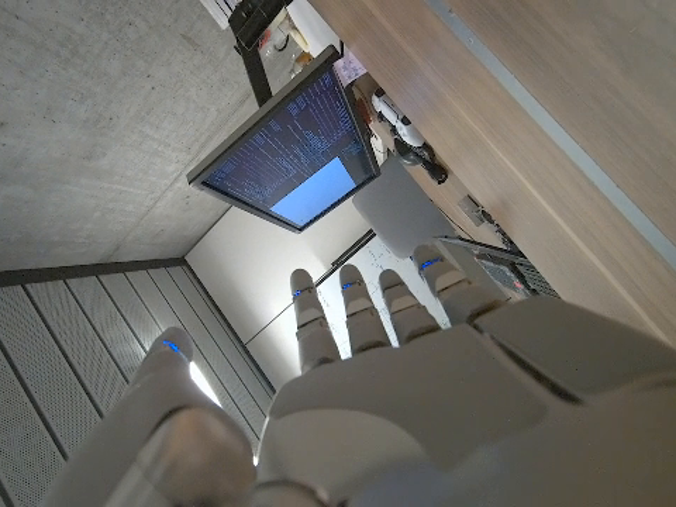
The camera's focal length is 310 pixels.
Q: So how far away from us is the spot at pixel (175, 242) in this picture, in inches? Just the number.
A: 89.6
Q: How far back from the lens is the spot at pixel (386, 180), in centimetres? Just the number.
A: 161.0
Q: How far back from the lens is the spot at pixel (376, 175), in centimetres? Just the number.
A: 116.5
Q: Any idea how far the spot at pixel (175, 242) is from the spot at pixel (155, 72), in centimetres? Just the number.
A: 139.3
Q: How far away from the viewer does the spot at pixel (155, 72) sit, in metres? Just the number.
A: 1.133
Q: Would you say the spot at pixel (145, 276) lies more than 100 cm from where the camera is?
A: Yes.
